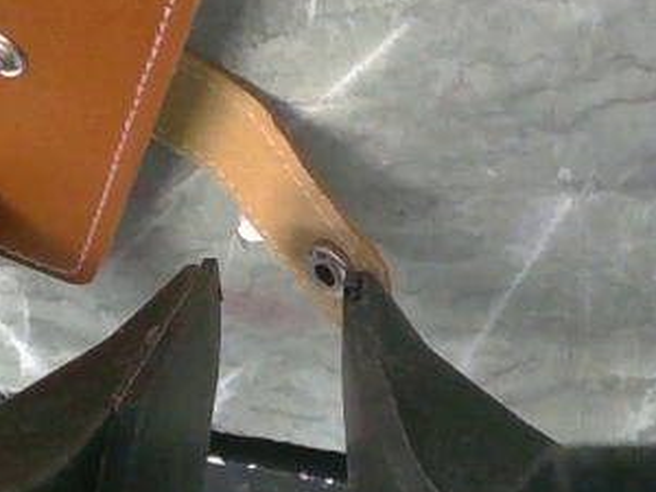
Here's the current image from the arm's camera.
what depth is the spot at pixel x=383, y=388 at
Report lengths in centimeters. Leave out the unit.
9.4
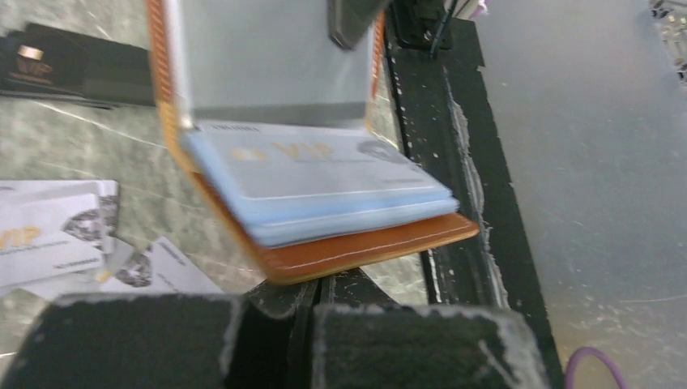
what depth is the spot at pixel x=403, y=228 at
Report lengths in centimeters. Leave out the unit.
12.1
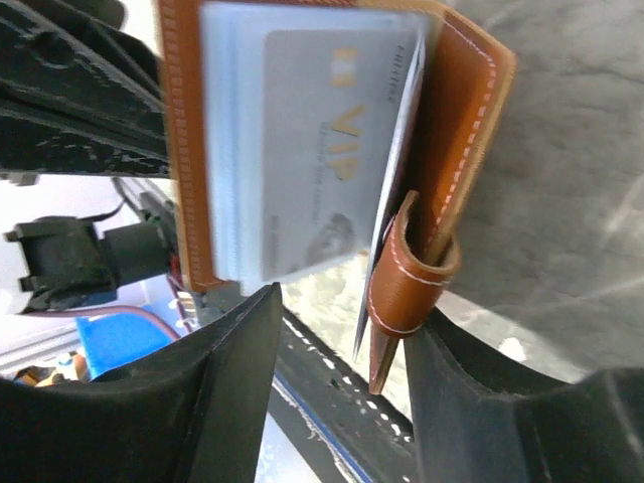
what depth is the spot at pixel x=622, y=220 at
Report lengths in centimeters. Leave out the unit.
10.5
